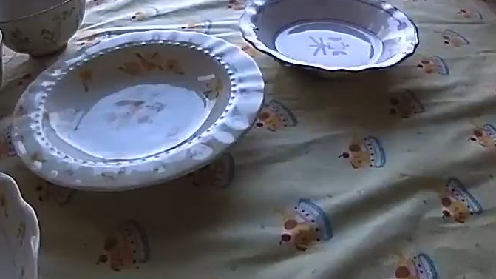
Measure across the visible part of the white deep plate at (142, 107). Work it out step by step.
True size ≈ 20.1 cm
Edges: (13, 134), (263, 84)
Size in the image = √((263 − 13)² + (134 − 84)²) = 255 px
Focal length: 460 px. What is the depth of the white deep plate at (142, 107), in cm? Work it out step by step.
Distance from the camera = focal length × true size / size in the image = 460 × 20.1 / 255 = 36.3 cm
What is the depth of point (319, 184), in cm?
31.4
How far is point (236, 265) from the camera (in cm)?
27.5
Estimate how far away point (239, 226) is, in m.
0.294
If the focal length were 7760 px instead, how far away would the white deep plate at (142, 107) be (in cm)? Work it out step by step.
Distance from the camera = focal length × true size / size in the image = 7760 × 20.1 / 255 = 611.7 cm
